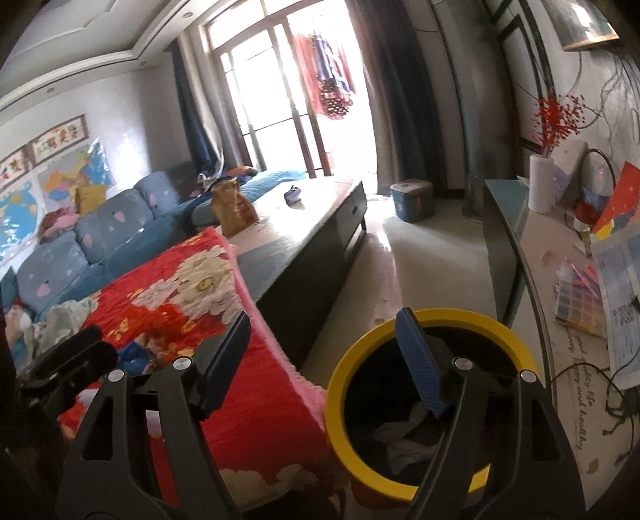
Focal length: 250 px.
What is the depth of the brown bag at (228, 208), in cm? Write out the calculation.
Real size ≈ 17.1 cm
Edges: (215, 215), (247, 199)
Size in pixels = √((247 − 215)² + (215 − 199)²) = 36 px
Depth = focal length × real size ÷ size in pixels = 250 × 17.1 ÷ 36 = 118.8 cm
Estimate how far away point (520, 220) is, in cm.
59.9
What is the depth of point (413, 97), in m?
1.447
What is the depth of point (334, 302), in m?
1.182
